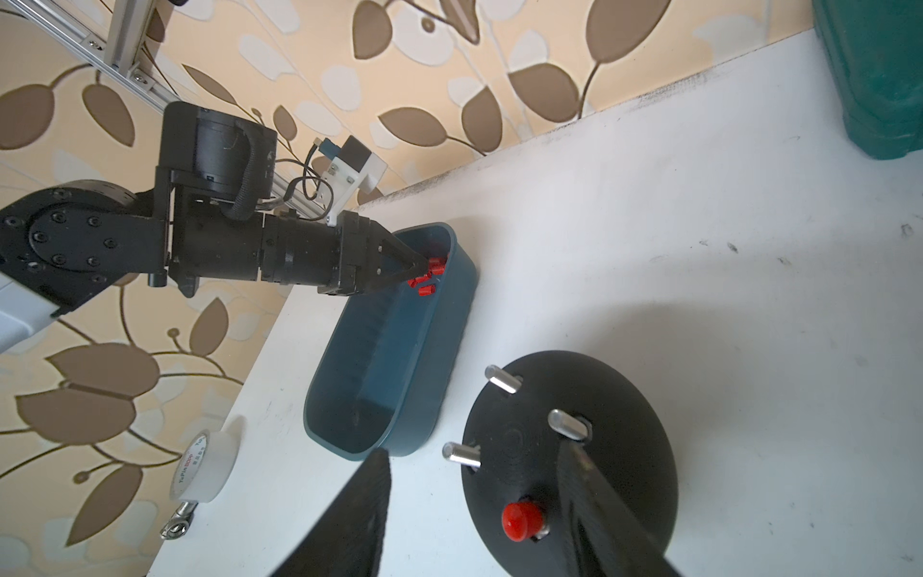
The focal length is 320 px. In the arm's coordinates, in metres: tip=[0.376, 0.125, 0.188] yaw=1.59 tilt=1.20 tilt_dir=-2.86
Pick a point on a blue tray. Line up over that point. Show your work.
Blue tray: at (380, 383)
Spot straight below the gripper: (557, 493)
Error right in the picture ≈ -0.257 m
Error up in the picture ≈ 0.136 m
Picture right, in the arm's axes = (cos(yaw), sin(yaw)) = (cos(1.59), sin(1.59)) = (-0.019, 1.000)
Picture up, in the arm's axes = (-sin(yaw), cos(yaw)) = (-1.000, -0.019)
Move = error right × picture right + error up × picture up = -0.257 × (-0.019, 1.000) + 0.136 × (-1.000, -0.019) = (-0.131, -0.260) m
Goal = tip + move = (0.376, 0.125) + (-0.131, -0.260) = (0.245, -0.135) m
Distance to move = √((-0.131)² + (-0.260)²) = 0.291 m
Lined up already (within 0.02 m)? 0.291 ≥ 0.02, so no
